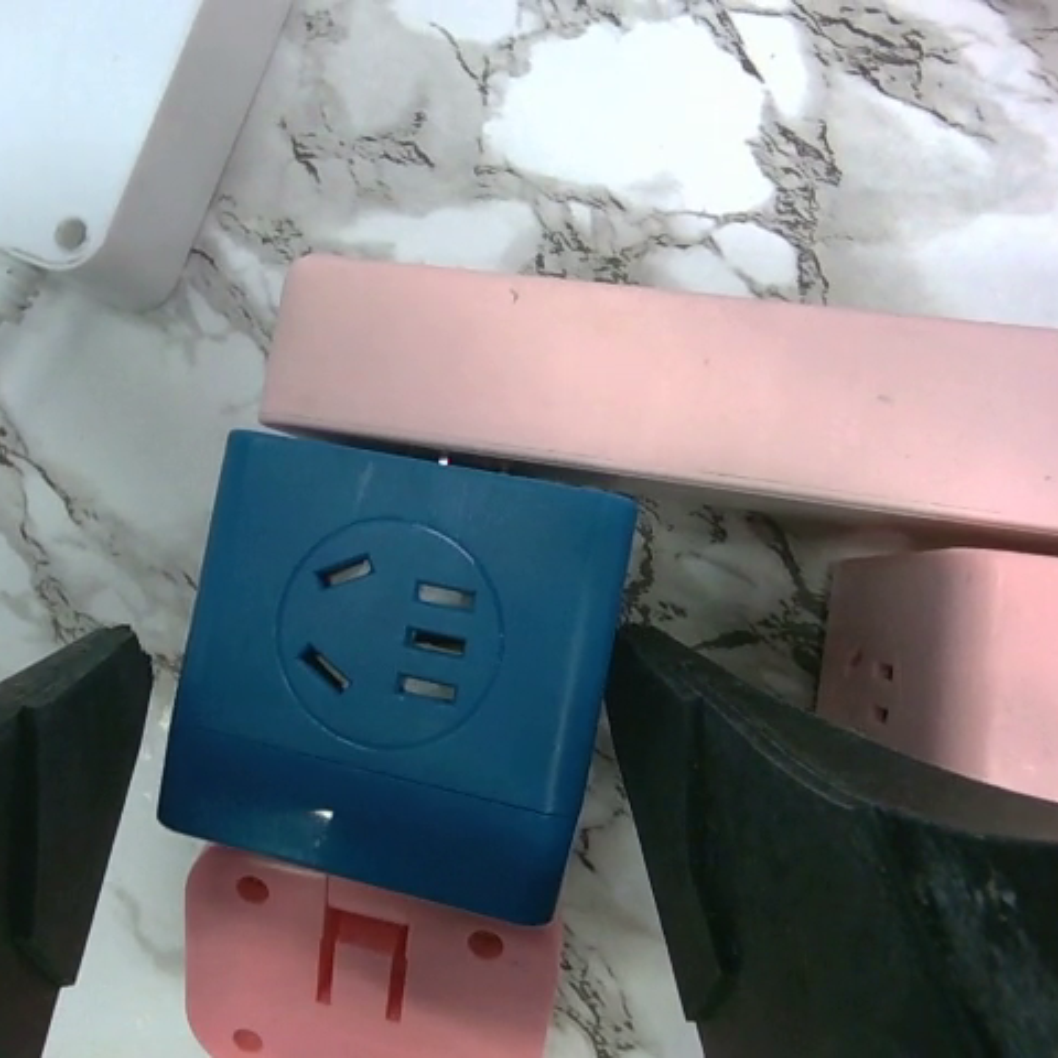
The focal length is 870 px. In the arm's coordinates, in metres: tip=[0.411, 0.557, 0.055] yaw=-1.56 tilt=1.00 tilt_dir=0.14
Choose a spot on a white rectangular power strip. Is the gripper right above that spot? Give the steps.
White rectangular power strip: pixel (78, 126)
Going straight down, the gripper lands at: (373, 648)
Error right in the picture: about -0.056 m
Error up in the picture: about 0.100 m
Picture right, in the arm's axes = (cos(yaw), sin(yaw)) = (cos(-1.56), sin(-1.56)) = (0.011, -1.000)
Picture up, in the arm's axes = (-sin(yaw), cos(yaw)) = (1.000, 0.011)
Move = error right * picture right + error up * picture up = -0.056 * (0.011, -1.000) + 0.100 * (1.000, 0.011) = (0.099, 0.057) m
Goal = tip + move = (0.411, 0.557) + (0.099, 0.057) = (0.510, 0.614) m
Distance to move = sqrt(0.099^2 + 0.057^2) = 0.114 m
Lined up (within 0.02 m)? 0.114 >= 0.02, so no
